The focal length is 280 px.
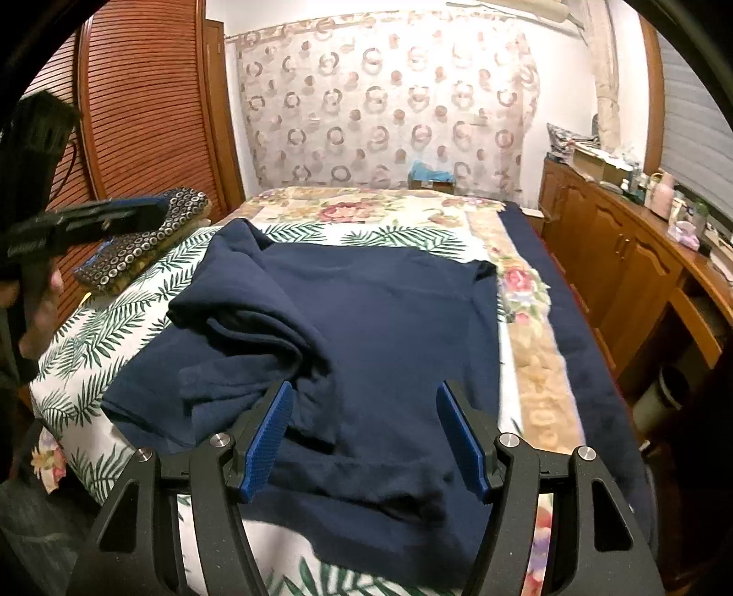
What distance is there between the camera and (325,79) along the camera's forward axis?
1503 mm

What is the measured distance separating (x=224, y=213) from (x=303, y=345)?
1415mm

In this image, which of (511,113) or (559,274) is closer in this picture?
(559,274)

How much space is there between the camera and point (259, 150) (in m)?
1.942

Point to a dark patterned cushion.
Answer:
[147,239]

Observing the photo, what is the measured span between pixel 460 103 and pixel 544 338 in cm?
174.6

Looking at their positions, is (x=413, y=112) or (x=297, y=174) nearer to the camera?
(x=413, y=112)

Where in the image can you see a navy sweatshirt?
[394, 317]

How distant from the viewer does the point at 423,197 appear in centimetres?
132.3

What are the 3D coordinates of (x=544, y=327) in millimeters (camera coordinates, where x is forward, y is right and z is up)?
(605, 449, -34)

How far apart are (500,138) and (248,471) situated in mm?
2180

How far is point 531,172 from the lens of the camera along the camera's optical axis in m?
1.677

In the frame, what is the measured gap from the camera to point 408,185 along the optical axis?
1890mm

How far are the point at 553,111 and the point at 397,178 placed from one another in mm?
1365

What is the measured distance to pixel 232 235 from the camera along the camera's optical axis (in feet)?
0.860

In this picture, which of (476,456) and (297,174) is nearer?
(476,456)

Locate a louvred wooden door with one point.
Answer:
[147, 106]

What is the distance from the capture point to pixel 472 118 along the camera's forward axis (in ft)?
4.982

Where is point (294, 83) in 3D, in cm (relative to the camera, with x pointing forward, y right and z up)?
(153.9, -51.4, 169.0)

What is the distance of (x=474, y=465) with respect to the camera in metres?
0.067
